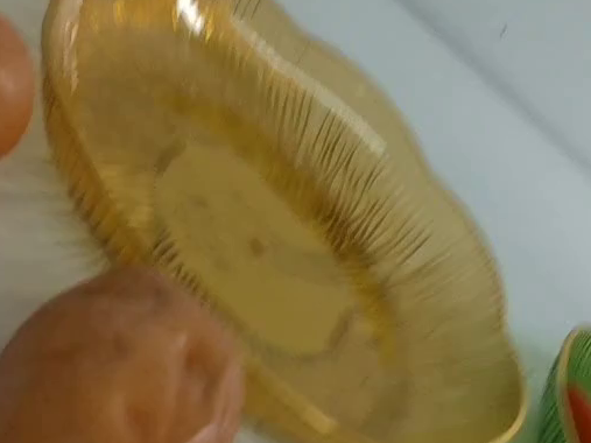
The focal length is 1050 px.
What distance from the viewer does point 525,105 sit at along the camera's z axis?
0.78 metres

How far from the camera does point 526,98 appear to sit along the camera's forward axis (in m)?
0.78

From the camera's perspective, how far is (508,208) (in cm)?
62.1

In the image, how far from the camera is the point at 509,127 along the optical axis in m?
0.76

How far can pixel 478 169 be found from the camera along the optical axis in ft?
2.06

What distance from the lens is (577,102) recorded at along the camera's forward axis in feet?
2.55
